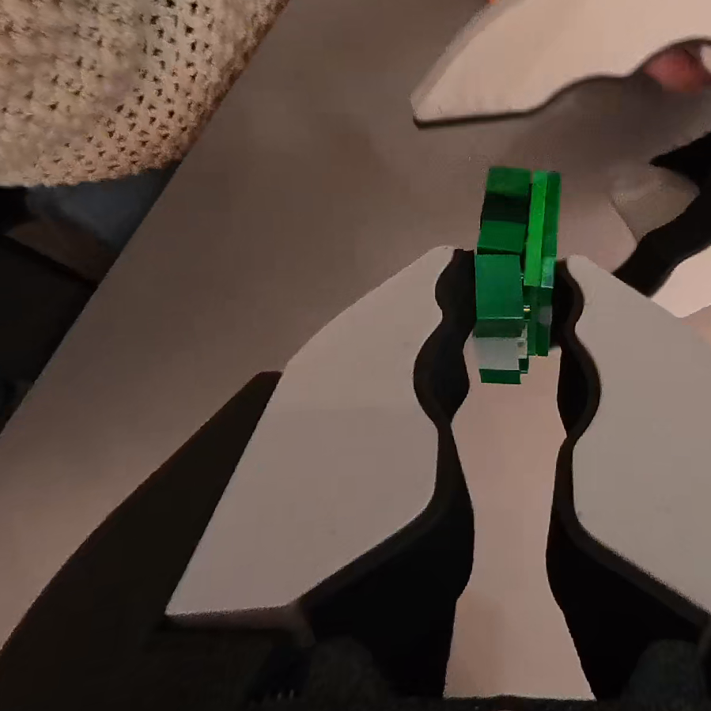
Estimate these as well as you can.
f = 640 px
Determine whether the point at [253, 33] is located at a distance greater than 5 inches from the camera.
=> Yep
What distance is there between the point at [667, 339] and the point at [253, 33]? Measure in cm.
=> Around 25.4 centimetres.
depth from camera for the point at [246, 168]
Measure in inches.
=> I'd say 11.6 inches.
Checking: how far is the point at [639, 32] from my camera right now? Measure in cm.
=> Estimated at 11.3 centimetres.
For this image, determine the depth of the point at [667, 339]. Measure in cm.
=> The camera is 9.2 centimetres from the point at [667, 339].
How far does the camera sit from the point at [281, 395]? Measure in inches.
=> Around 3.7 inches.
